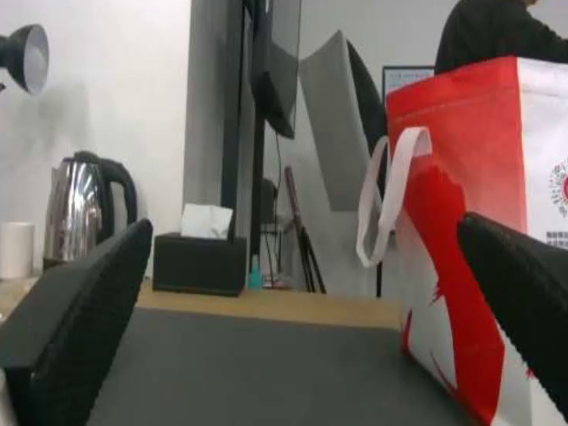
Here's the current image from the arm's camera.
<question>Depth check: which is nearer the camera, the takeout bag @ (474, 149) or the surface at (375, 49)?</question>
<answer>The nearer one is the takeout bag @ (474, 149).</answer>
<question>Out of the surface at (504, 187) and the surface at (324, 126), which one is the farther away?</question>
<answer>The surface at (324, 126) is further.</answer>
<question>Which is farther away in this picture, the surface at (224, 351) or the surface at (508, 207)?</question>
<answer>The surface at (224, 351) is deeper.</answer>
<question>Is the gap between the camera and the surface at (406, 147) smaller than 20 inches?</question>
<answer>Yes.</answer>
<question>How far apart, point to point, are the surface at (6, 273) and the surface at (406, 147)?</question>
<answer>I get 33.5 inches.</answer>
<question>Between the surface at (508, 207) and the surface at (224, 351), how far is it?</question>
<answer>Best guess: 15.3 inches.</answer>
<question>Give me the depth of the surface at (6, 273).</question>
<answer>Roughly 31.9 inches from the viewpoint.</answer>
